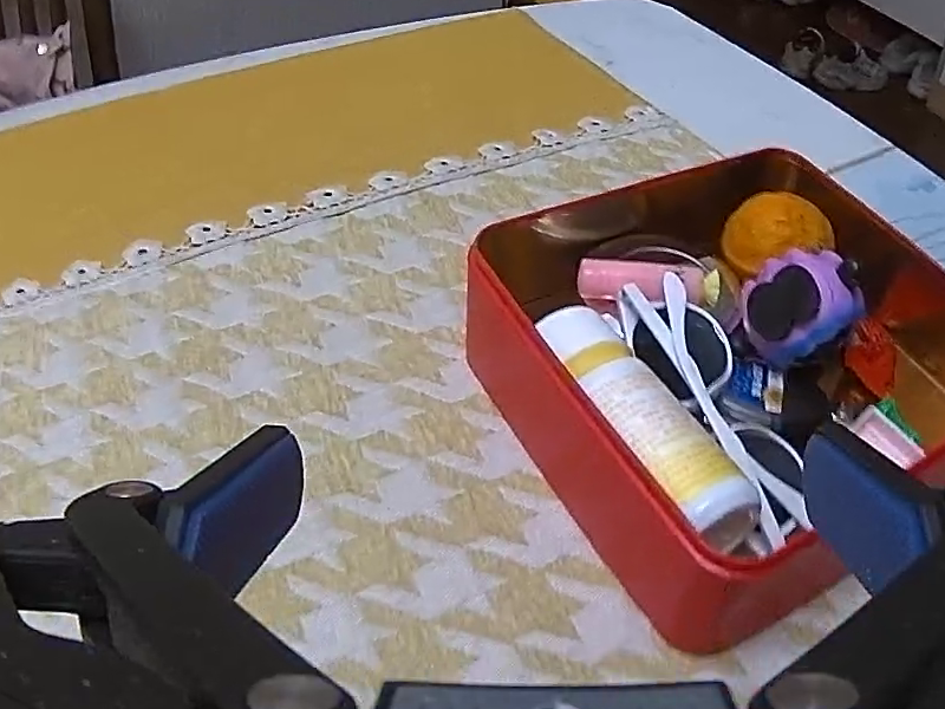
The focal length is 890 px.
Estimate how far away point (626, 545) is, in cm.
29.2
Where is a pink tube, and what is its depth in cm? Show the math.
Pixel: (598, 278)
Edges: (577, 279), (702, 284)
Size in the image = √((702 − 577)² + (284 − 279)²) = 125 px
True size ≈ 5.4 cm
Depth = focal length × true size ÷ size in the image = 890 × 5.4 ÷ 125 = 38.4 cm
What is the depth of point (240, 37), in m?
1.280
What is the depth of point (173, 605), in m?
0.071
